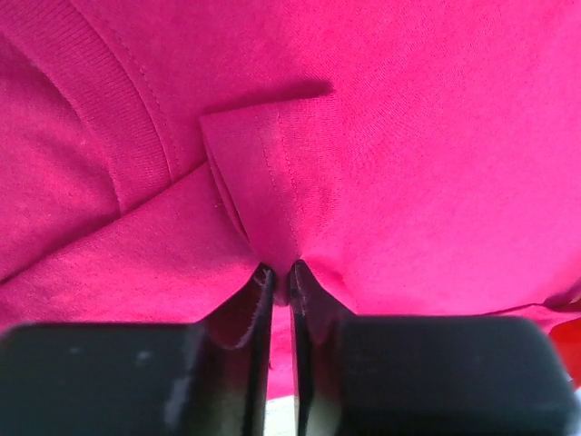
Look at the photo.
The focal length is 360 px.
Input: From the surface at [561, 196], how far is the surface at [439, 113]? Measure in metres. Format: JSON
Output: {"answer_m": 0.162}
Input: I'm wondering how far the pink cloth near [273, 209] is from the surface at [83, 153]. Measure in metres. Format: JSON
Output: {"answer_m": 0.065}
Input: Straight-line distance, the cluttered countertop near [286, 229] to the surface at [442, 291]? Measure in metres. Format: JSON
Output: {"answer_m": null}
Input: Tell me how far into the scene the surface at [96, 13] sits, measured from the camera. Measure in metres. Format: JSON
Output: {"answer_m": 0.076}
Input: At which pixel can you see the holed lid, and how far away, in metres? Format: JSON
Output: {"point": null, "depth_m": null}
